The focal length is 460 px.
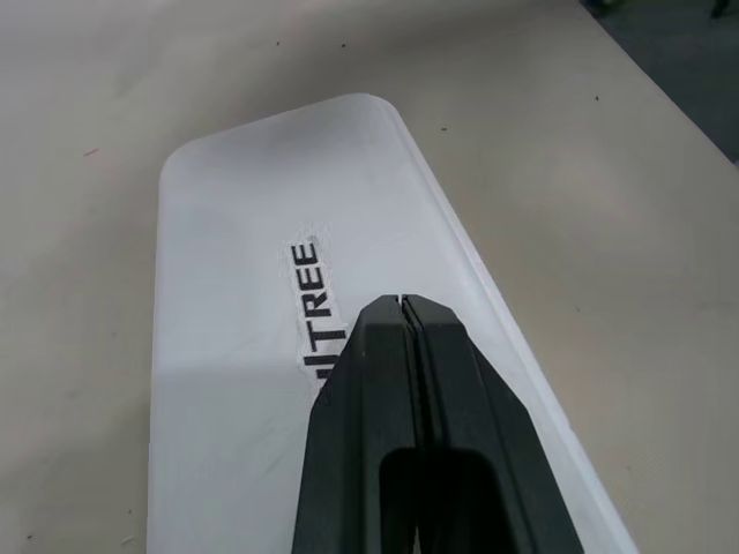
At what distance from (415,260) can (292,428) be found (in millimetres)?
46

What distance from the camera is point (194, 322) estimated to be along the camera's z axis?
114 millimetres

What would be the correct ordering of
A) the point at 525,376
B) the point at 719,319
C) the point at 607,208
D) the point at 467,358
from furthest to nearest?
the point at 607,208 → the point at 719,319 → the point at 525,376 → the point at 467,358

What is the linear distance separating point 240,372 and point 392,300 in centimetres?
4.0

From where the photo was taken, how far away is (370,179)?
0.428 ft

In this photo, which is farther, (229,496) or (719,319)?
(719,319)

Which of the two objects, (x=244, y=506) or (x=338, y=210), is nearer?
(x=244, y=506)

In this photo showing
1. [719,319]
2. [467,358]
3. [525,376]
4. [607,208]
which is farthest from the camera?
[607,208]

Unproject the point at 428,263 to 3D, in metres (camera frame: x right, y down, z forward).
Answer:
(0.014, -0.003, 0.107)

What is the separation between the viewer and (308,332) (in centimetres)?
10.3

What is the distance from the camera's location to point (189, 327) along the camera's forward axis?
113 mm

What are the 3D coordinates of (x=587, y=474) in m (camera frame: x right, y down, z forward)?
(0.042, 0.038, 0.087)

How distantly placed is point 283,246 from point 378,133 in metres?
0.052

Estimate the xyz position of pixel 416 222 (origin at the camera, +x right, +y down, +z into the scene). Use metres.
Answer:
(0.012, -0.014, 0.114)

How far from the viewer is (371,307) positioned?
8.5 centimetres

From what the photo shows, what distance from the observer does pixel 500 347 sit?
0.097 m

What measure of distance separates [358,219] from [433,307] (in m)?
0.043

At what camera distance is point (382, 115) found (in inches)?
6.19

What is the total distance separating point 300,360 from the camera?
0.099 metres

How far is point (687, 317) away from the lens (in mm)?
122

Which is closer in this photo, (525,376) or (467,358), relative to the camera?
(467,358)

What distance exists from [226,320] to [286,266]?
0.066 ft
